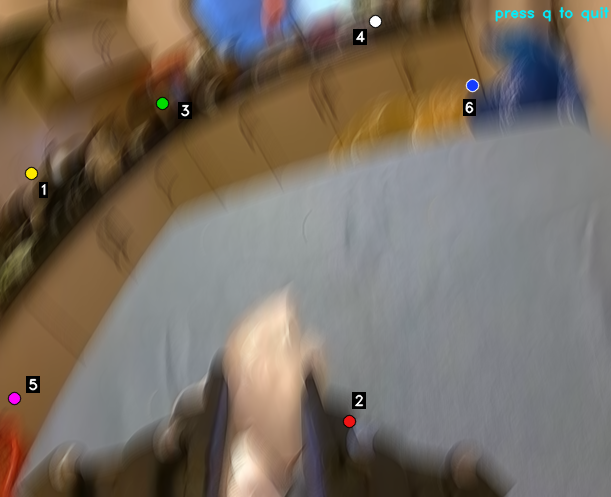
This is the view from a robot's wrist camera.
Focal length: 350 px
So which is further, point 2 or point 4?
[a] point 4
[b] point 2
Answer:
[a] point 4
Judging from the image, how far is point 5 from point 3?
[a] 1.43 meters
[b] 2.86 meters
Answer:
[a] 1.43 meters
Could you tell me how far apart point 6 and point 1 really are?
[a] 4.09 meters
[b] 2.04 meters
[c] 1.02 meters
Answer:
[b] 2.04 meters
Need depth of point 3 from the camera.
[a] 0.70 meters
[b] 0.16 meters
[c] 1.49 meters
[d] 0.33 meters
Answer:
[c] 1.49 meters
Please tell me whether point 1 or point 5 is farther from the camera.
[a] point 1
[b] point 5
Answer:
[a] point 1
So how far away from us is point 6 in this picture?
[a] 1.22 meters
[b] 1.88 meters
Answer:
[a] 1.22 meters
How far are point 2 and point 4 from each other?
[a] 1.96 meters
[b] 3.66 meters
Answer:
[a] 1.96 meters
